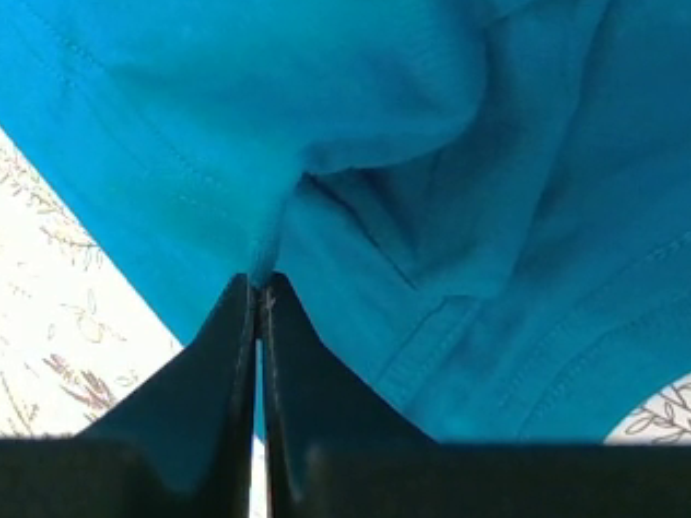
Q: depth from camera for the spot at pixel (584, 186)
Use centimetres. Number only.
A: 15.3
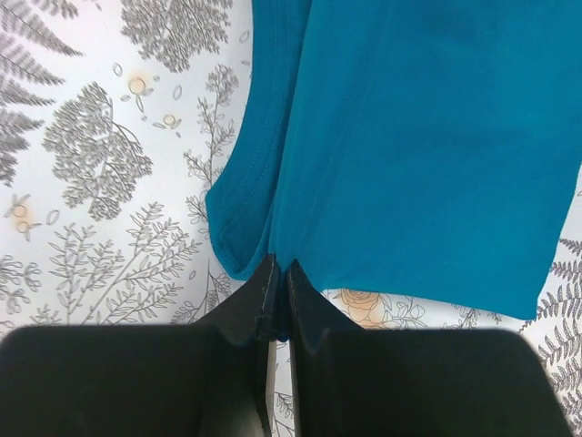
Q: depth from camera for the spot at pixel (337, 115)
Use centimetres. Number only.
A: 18.6
